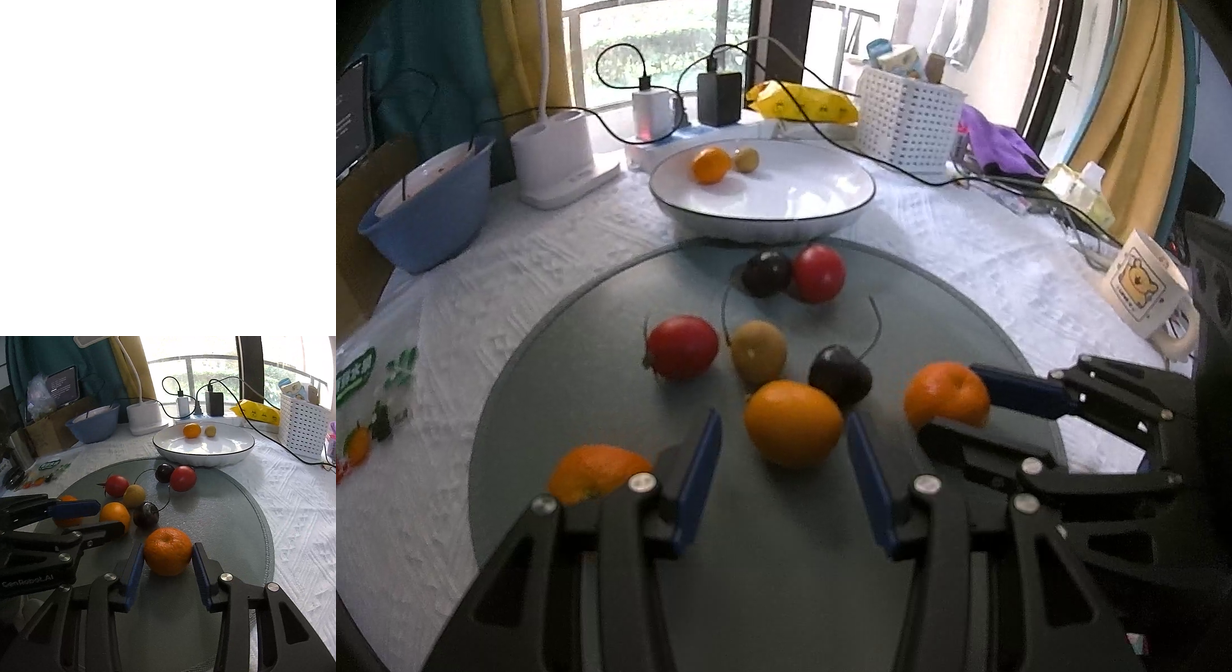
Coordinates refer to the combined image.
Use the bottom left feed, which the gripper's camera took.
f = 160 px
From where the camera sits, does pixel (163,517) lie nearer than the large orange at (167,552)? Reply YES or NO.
NO

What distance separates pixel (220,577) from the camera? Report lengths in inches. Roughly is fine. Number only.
3

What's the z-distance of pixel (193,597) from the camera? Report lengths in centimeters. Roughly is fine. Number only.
11

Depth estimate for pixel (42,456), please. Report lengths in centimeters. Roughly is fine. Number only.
42

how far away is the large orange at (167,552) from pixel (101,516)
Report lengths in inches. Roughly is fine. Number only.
3

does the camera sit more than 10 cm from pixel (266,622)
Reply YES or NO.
NO

